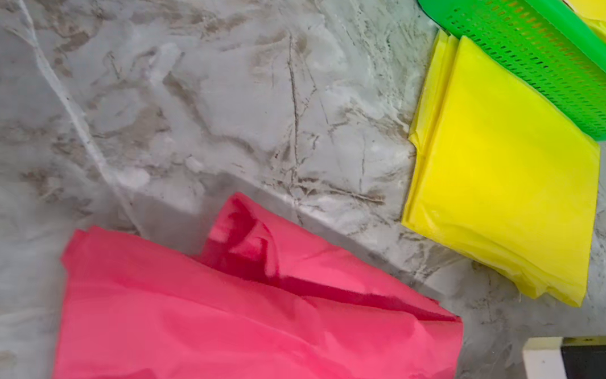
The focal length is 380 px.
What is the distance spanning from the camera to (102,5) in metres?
0.223

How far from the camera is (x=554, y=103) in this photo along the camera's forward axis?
1.291ft

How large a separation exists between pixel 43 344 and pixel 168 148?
0.118 m

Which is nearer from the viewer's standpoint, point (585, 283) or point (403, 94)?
point (403, 94)

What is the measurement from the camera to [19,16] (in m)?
0.202

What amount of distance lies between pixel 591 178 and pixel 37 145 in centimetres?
48.8

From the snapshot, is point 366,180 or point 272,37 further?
point 366,180

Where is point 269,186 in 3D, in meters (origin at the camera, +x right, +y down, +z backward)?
(-0.024, -0.001, -0.259)

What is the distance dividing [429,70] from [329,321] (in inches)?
8.80

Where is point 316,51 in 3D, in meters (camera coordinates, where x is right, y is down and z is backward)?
(0.009, -0.096, -0.293)

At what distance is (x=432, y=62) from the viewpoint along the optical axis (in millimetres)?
343

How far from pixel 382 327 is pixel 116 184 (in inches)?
7.14

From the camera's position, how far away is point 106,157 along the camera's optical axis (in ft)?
0.699

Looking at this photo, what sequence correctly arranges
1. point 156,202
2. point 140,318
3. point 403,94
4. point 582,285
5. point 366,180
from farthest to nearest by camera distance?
point 582,285 > point 403,94 > point 366,180 > point 156,202 > point 140,318

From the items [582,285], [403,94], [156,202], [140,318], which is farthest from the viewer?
[582,285]

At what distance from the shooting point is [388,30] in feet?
1.084

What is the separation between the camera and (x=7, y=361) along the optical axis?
0.588 feet

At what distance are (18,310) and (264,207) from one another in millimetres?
139

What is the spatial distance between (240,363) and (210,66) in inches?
6.79

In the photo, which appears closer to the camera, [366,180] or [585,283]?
[366,180]

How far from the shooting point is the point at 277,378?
0.708 feet

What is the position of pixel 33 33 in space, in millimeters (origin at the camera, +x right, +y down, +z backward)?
(-146, -79, -204)

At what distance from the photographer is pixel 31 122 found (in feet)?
0.650
